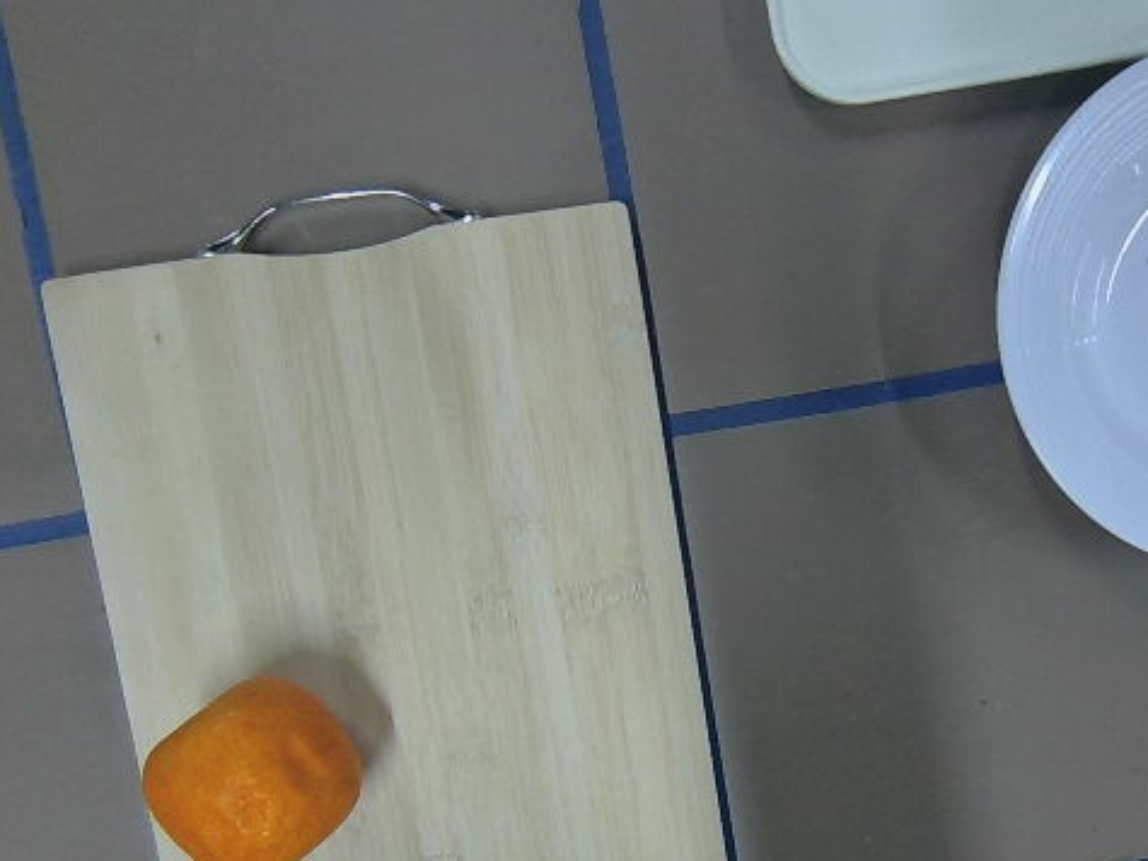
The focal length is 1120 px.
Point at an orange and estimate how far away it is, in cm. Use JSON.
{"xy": [250, 784], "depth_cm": 41.5}
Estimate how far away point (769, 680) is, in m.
0.502
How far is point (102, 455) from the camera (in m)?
0.461
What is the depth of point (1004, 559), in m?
0.504
